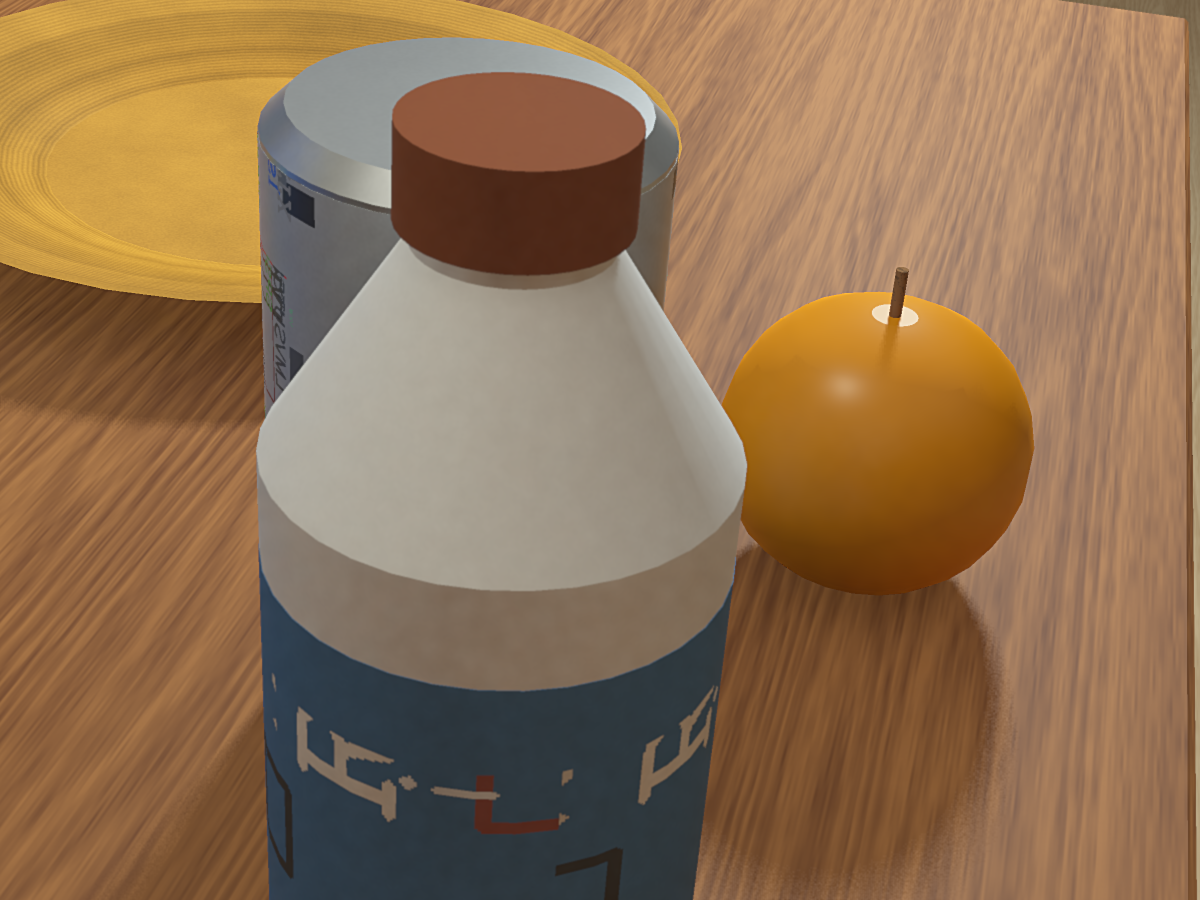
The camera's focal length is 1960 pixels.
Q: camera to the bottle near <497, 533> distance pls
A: I'd estimate 228mm.
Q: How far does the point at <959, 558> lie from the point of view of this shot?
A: Close to 389mm.
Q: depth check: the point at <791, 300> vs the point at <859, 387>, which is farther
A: The point at <791, 300>, by depth.
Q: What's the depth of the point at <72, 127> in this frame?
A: 578mm or so.
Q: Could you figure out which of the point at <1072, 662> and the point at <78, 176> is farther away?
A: It would be the point at <78, 176>.
